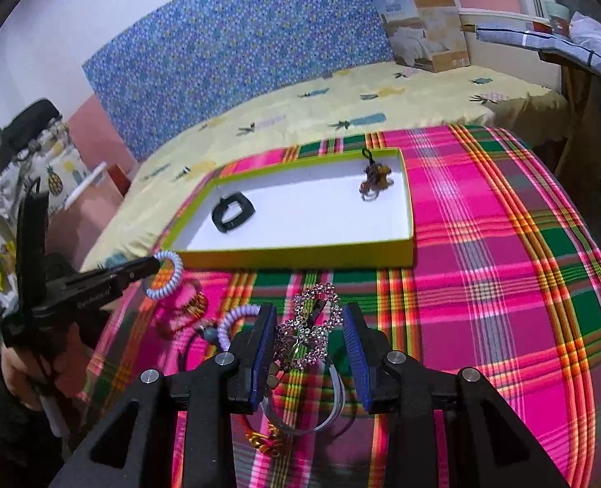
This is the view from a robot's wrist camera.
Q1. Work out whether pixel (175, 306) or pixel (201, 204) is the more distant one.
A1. Pixel (201, 204), it's more distant.

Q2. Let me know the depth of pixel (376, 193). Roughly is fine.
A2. It's about 268 millimeters away.

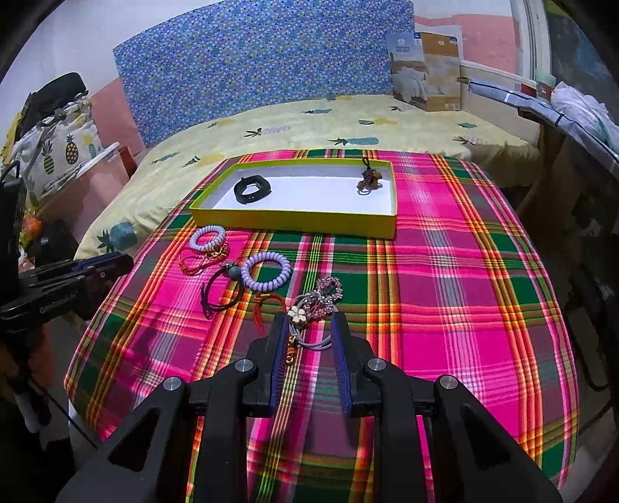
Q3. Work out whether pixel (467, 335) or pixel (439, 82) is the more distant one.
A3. Pixel (439, 82), it's more distant.

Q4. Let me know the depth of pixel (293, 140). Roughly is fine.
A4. It's about 759 millimeters away.

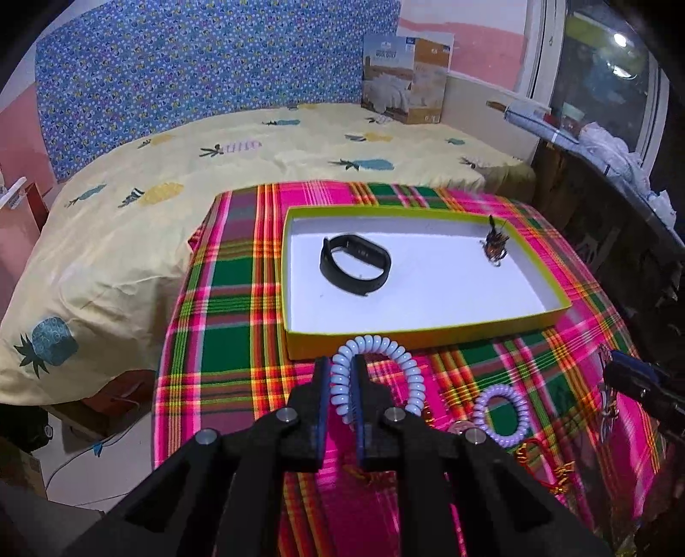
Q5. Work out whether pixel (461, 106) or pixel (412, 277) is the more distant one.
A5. Pixel (461, 106), it's more distant.

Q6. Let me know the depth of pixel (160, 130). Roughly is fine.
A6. It's about 809 millimeters away.

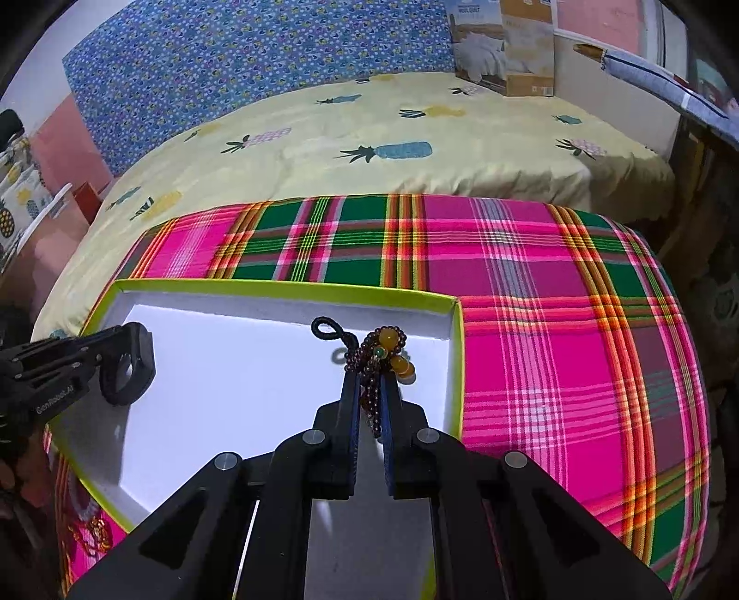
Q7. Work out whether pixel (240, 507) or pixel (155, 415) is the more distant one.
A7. Pixel (155, 415), it's more distant.

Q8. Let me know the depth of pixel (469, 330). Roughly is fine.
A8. It's about 148 millimeters away.

